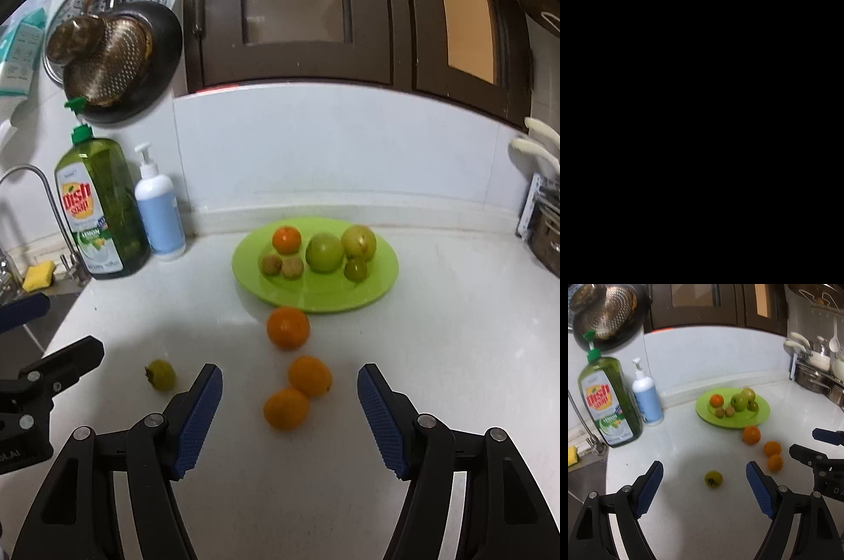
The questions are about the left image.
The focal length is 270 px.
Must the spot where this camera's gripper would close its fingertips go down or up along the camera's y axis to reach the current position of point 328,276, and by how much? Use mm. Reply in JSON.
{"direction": "up", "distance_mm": 48}

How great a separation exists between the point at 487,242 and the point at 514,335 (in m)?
0.264

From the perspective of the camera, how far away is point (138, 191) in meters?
0.329

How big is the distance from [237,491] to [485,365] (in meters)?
0.267

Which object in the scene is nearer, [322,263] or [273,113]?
[322,263]

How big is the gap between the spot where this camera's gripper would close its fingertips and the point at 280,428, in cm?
8.0

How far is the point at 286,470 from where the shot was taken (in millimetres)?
160

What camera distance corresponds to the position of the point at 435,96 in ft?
1.174

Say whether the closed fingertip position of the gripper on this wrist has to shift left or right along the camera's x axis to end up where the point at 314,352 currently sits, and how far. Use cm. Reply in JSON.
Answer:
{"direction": "right", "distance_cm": 2.7}

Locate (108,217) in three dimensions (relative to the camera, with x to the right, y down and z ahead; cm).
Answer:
(-24.4, -9.2, 31.3)

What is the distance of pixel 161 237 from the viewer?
0.370 meters

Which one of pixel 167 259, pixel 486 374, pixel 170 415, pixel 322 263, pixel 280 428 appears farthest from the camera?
pixel 167 259

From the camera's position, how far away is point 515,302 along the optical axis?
0.910 feet

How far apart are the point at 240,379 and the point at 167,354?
8.7 cm

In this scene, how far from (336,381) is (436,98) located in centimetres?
52.9

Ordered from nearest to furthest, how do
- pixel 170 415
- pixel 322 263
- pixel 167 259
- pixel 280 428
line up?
1. pixel 170 415
2. pixel 280 428
3. pixel 322 263
4. pixel 167 259

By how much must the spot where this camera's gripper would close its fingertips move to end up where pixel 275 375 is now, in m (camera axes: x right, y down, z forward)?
(-0.010, 0.042, 0.104)

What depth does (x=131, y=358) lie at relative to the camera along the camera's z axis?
250mm

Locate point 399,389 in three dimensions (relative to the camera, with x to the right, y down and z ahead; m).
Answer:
(0.107, 0.097, 0.207)

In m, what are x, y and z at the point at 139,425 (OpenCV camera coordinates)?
(-0.046, 0.046, 0.068)

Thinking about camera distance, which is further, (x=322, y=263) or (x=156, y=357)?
(x=322, y=263)

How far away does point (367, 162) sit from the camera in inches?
15.62

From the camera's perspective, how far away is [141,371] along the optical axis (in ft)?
0.776

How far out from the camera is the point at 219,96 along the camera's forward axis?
329 mm

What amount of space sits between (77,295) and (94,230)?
153 millimetres

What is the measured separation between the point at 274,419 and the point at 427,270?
30.1 cm

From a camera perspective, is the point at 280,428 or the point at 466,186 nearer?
the point at 280,428
